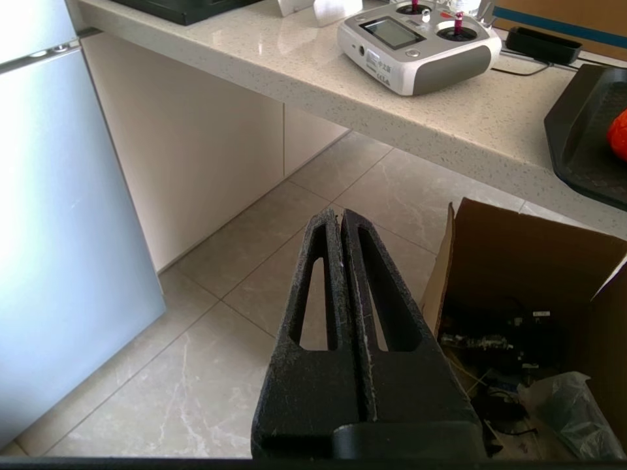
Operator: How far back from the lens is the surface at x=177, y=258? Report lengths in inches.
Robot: 51.4
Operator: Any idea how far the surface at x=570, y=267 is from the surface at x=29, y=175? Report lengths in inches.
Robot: 47.0
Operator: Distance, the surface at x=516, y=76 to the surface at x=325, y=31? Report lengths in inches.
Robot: 10.7
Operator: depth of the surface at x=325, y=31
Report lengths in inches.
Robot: 24.7
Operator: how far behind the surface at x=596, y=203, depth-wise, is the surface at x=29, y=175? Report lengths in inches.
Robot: 12.7
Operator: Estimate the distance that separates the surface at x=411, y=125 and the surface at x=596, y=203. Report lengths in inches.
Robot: 7.6
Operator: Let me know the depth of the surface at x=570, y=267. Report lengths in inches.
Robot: 41.8
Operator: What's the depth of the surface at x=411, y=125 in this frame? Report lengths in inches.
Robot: 18.3
